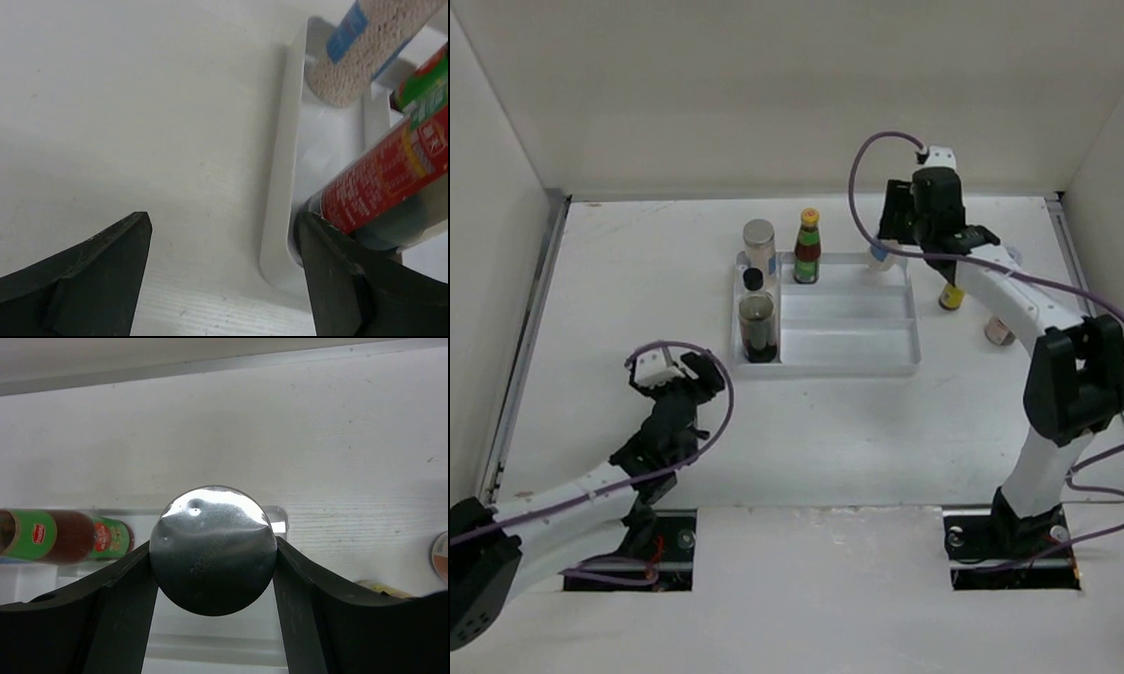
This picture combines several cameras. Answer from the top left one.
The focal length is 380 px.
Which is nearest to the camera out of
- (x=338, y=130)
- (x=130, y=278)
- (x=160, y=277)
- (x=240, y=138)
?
(x=130, y=278)

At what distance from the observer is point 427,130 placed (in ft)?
0.559

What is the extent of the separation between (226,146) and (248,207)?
0.184 feet

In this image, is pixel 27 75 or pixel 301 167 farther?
pixel 301 167

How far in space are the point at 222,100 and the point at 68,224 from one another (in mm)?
166

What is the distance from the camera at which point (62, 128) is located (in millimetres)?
268

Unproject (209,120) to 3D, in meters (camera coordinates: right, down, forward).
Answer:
(-0.012, -0.039, 0.315)

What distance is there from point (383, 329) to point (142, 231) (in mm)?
98

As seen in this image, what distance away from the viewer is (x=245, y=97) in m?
0.344

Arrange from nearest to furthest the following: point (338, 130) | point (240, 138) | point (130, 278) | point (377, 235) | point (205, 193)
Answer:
point (130, 278) → point (377, 235) → point (205, 193) → point (240, 138) → point (338, 130)

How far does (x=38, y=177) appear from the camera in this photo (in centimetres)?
24.4

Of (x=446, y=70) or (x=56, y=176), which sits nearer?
(x=56, y=176)

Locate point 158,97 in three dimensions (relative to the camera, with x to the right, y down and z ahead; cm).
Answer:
(-5.3, -5.7, 31.1)

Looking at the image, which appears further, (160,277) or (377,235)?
(160,277)

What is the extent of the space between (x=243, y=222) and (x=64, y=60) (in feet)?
0.617

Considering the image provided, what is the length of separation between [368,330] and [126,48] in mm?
310

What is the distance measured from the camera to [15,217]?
0.227m

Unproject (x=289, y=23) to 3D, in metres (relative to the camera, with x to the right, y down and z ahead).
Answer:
(0.074, -0.164, 0.428)

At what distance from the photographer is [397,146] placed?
18.7 cm

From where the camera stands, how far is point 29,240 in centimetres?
22.3

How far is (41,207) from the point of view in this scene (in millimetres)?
235

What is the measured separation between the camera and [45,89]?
0.916 ft

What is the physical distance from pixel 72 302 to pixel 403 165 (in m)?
0.161
